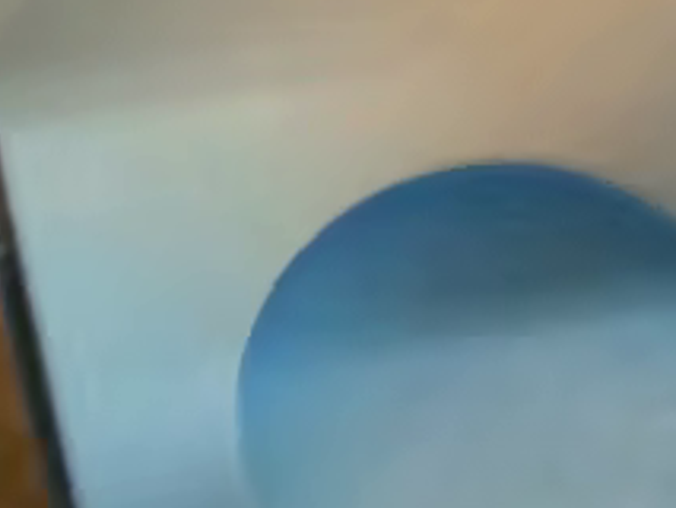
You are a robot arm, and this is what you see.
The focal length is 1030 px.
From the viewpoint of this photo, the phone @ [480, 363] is 8.6cm away.
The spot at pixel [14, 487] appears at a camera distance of 10.2cm.
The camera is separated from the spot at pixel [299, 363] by 8.8cm.
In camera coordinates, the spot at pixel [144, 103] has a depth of 8.4cm.
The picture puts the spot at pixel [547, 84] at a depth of 8.0cm.
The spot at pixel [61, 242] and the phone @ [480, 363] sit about 3.4cm from each other.
